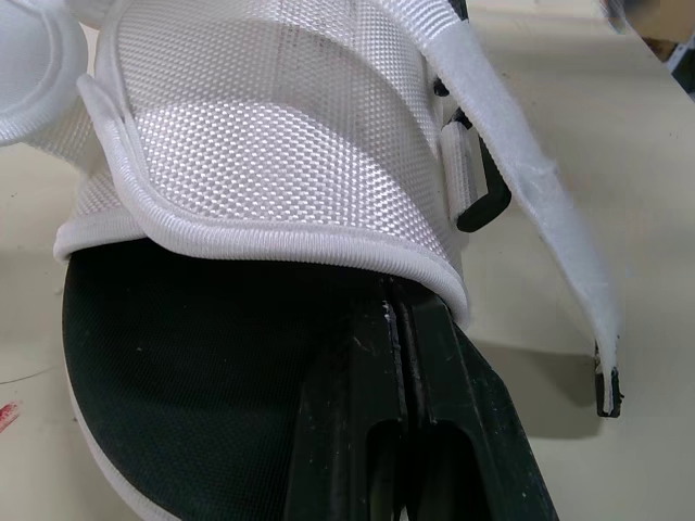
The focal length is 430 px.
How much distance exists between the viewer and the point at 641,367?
11.6 centimetres

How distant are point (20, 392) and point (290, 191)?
82 millimetres

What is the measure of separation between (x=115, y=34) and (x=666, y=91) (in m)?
0.255

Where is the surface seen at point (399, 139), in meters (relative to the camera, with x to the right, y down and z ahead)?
(0.011, -0.026, 0.091)

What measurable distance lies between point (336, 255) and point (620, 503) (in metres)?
0.087

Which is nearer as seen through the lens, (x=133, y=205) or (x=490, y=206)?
(x=133, y=205)

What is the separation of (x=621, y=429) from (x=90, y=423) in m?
0.121

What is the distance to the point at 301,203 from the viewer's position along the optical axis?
7.4cm

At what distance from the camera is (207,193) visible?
0.243ft

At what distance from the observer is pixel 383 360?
6.2 centimetres

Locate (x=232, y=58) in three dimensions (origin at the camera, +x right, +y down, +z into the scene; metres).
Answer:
(-0.024, -0.042, 0.089)

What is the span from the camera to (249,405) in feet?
0.274

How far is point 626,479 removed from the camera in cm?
9.8

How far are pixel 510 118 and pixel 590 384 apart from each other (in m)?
0.074

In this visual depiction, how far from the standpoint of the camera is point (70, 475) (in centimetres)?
8.5

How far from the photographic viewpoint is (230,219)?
0.233ft

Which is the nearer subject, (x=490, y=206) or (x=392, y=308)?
(x=392, y=308)

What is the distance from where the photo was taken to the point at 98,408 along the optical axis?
85 millimetres

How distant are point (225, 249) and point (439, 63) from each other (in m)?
0.051

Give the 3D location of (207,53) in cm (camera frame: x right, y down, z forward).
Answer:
(-3.0, -4.3, 9.0)
